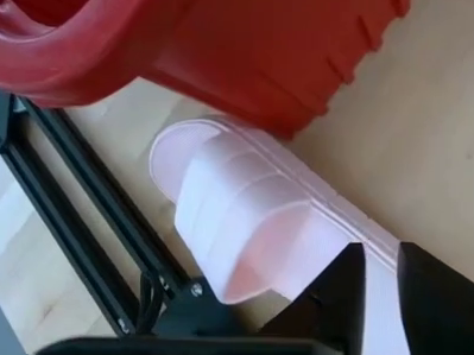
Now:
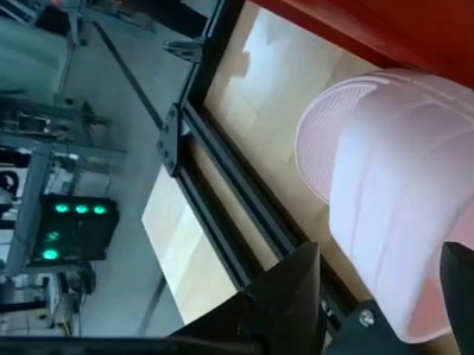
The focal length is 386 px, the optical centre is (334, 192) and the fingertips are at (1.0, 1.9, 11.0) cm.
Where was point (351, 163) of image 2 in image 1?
[197, 185]
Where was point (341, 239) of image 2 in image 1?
[183, 233]
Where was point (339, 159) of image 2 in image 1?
[188, 179]
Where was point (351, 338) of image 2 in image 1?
[182, 305]
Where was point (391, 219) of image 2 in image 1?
[220, 225]
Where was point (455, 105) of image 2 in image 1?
[267, 155]
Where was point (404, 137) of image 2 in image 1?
[233, 174]
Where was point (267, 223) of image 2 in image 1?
[112, 210]
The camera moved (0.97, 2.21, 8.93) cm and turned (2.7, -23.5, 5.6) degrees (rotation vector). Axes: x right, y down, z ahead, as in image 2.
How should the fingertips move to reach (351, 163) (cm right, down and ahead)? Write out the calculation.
In image 1: (197, 185)
Lens distortion: small
Without the rotation = (197, 185) rotated by (-2.7, 23.5, -5.6) degrees = (361, 208)
Parallax in y = 208 − 163 = 45 px
Pixels from centre = 208 − 192 = 16 px
Depth = (focal length × move down − pixels from centre × move ahead) ÷ parallax = (386 × 2.21 − 16 × 8.93) ÷ 45 = (853.06 − 142.88) ÷ 45 = 710.18 ÷ 45 = 15.8 cm
Right of the camera = (x − centre x) × depth ÷ focal length = (351 − 334) × 15.8 ÷ 386 = 0.7 cm
Down from the camera = (y − centre y) × depth ÷ focal length = (163 − 192) × 15.8 ÷ 386 = -1.2 cm
From the fingertips = (right, down, depth) − fingertips = (0.7, -1.2, 15.8) − (1.0, 1.9, 11.0) = (-0.3, -3.1, 4.8) cm
Between the fingers? no
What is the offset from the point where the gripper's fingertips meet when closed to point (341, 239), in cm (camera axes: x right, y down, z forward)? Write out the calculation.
In image 1: (183, 233)
Lens distortion: small
Without the rotation = (183, 233) rotated by (-2.7, 23.5, -5.6) degrees = (353, 255)
Parallax in y = 255 − 239 = 16 px
Pixels from centre = 255 − 192 = 63 px
Depth = (focal length × move down − pixels from centre × move ahead) ÷ parallax = (386 × 2.21 − 63 × 8.93) ÷ 16 = (853.06 − 562.59) ÷ 16 = 290.47 ÷ 16 = 18.2 cm
Right of the camera = (x − centre x) × depth ÷ focal length = (341 − 334) × 18.2 ÷ 386 = 0.3 cm
Down from the camera = (y − centre y) × depth ÷ focal length = (239 − 192) × 18.2 ÷ 386 = 2.2 cm
From the fingertips = (right, down, depth) − fingertips = (0.3, 2.2, 18.2) − (1.0, 1.9, 11.0) = (-0.7, 0.3, 7.2) cm
Between the fingers? no
